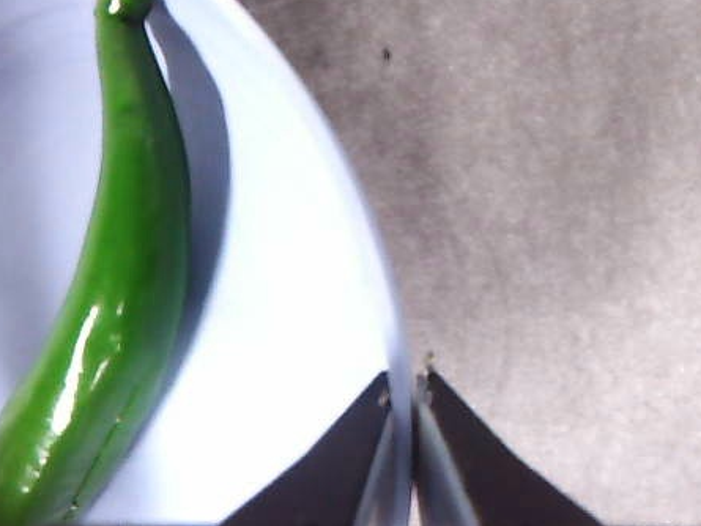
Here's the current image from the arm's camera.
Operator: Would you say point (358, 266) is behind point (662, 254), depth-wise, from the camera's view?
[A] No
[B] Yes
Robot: A
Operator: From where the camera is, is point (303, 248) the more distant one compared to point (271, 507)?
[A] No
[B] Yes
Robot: B
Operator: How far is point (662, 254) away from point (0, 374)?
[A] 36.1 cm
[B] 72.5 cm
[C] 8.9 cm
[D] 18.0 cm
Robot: D
